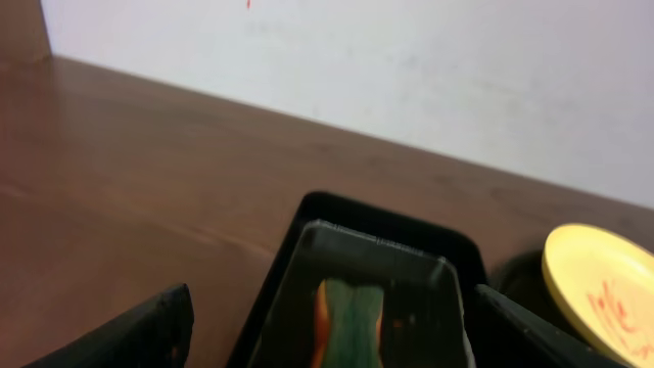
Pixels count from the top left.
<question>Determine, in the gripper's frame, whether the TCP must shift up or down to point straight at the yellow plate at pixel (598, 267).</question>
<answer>Down.</answer>
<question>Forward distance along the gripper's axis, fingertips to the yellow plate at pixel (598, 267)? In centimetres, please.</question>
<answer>22.9 cm.</answer>
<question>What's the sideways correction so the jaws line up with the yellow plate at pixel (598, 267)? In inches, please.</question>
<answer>12.2 in right.</answer>
